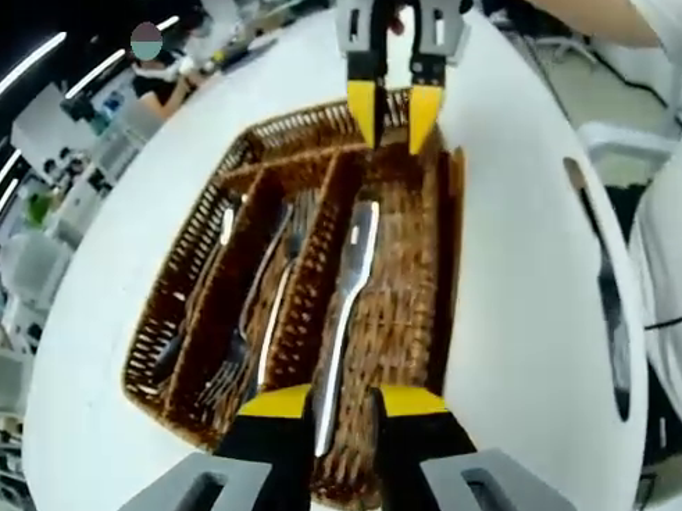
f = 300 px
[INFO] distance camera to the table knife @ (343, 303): 20.8 centimeters
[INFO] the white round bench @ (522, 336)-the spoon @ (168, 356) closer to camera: the white round bench
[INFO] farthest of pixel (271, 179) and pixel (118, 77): pixel (118, 77)
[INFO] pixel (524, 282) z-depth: 17.2 centimeters
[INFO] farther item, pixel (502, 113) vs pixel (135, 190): pixel (135, 190)
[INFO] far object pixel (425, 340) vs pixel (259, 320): pixel (259, 320)
